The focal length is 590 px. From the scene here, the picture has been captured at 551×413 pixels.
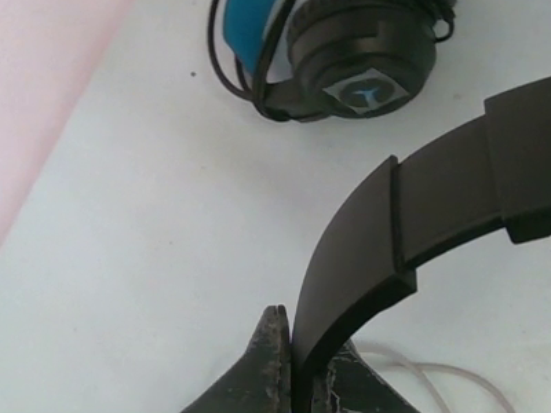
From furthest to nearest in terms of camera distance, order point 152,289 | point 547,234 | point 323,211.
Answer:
1. point 152,289
2. point 323,211
3. point 547,234

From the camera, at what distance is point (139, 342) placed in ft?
1.820

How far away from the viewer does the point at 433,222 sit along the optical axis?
8.5cm

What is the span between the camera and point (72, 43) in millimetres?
641

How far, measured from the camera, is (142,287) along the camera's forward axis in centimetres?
56.4

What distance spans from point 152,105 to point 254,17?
0.147 meters

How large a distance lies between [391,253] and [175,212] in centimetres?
48.5

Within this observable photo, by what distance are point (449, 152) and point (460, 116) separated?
0.345m

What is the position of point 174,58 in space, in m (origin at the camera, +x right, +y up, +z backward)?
(-0.097, 0.143, -0.597)

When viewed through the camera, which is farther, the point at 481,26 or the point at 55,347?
the point at 55,347

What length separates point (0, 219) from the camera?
2.296ft

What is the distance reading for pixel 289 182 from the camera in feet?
1.610

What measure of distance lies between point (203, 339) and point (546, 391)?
28.2 centimetres

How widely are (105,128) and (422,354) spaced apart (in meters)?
0.409

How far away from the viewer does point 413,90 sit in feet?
1.320

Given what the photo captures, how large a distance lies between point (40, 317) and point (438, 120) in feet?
1.525

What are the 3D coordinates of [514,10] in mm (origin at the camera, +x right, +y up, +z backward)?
(166, 136, -409)

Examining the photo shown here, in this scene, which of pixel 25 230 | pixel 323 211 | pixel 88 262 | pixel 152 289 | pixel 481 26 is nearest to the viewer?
pixel 481 26

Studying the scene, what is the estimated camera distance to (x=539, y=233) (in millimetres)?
76

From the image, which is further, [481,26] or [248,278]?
[248,278]

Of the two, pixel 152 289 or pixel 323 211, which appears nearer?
pixel 323 211

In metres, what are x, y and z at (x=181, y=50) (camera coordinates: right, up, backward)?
(-0.090, 0.150, -0.593)

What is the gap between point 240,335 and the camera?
490 mm
